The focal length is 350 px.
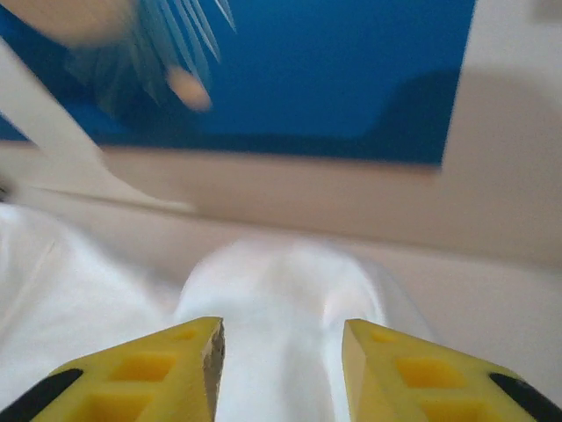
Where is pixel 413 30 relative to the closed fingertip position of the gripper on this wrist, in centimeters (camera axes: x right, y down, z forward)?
(8.3, -14.8, 12.2)

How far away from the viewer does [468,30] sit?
0.206 m

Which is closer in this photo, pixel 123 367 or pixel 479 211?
pixel 123 367

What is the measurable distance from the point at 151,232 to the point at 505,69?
46.4 cm

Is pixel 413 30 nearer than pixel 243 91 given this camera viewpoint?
Yes

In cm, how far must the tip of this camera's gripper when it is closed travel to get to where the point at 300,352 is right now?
29.9

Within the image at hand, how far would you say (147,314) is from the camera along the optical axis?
43.8 cm

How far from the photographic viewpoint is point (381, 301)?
1.245 feet

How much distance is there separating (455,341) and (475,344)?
0.059 ft

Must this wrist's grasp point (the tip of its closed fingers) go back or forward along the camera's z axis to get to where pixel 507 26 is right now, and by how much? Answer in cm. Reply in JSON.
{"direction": "forward", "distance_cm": 10.5}

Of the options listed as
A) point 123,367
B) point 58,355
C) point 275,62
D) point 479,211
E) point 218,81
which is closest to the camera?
point 123,367

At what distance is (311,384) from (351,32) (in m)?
0.319

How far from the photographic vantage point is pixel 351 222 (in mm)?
411

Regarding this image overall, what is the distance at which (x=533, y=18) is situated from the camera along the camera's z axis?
0.632 ft

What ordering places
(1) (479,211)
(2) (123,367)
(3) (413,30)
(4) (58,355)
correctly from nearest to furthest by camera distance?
(2) (123,367), (3) (413,30), (1) (479,211), (4) (58,355)

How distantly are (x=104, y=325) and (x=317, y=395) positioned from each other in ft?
0.936

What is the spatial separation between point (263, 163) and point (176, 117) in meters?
0.101

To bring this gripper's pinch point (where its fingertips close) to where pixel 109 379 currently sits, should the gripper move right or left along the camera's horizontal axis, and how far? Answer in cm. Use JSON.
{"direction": "left", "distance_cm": 3.2}

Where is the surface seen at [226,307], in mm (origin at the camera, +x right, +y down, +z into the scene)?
(-63, 116, 416)

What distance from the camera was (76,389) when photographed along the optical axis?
0.191 feet

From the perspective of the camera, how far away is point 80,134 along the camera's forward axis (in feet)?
1.418

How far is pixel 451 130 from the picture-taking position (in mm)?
268

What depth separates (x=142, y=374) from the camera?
2.87 inches

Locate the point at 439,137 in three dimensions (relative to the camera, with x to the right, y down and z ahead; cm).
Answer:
(12.9, -5.9, 27.6)

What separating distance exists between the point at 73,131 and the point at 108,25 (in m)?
0.201

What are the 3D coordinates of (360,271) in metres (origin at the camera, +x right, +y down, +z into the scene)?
(0.096, 0.071, 0.406)
